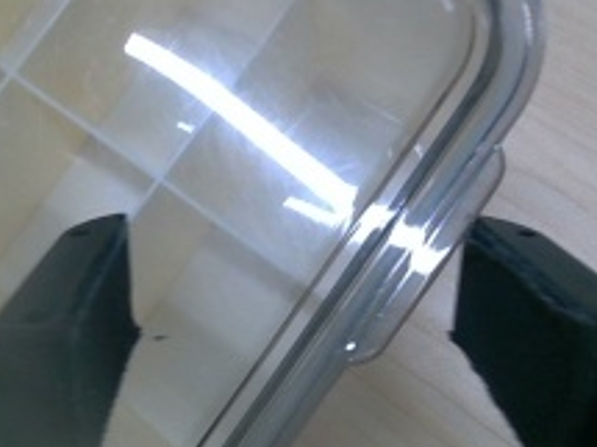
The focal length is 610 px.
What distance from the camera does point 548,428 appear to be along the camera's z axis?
3.14 inches

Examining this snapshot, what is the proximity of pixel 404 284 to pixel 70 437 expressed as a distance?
0.189ft

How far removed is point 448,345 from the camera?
0.175 meters

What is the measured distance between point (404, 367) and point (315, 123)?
7.9 cm

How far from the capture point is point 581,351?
0.073 m

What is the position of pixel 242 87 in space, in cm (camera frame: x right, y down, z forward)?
(-1.5, -3.6, 15.9)

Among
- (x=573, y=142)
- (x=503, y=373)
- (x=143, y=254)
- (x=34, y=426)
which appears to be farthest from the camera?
(x=573, y=142)

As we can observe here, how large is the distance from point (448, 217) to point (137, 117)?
0.133 meters

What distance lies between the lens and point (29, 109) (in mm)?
174

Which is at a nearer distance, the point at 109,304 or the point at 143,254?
the point at 109,304

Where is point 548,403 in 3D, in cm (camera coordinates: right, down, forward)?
(3.1, 2.3, 8.0)

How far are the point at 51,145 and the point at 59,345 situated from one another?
141mm

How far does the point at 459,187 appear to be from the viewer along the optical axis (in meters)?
0.103

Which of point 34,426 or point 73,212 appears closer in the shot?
point 34,426

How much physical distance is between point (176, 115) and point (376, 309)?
0.408 feet

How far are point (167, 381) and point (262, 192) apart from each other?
66mm

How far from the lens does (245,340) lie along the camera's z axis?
183mm

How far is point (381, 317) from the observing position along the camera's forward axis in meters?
0.102

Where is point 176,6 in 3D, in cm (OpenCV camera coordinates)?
(-4.2, -7.4, 20.1)

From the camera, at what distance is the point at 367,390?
6.92 inches

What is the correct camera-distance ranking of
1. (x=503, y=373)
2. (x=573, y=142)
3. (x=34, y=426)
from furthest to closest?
(x=573, y=142) > (x=503, y=373) > (x=34, y=426)

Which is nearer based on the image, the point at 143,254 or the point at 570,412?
the point at 570,412

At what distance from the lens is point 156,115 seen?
0.664 ft
